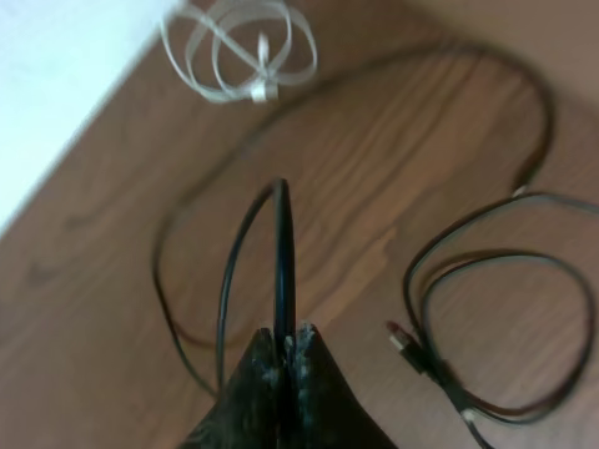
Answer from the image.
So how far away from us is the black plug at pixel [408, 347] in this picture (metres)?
0.314 m
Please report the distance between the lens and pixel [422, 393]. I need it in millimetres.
308 mm
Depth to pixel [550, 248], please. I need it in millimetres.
298 mm
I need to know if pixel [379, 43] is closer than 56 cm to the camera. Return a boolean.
true
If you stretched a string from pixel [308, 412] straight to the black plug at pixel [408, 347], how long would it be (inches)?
10.7 in
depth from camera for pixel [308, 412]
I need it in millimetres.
63 mm
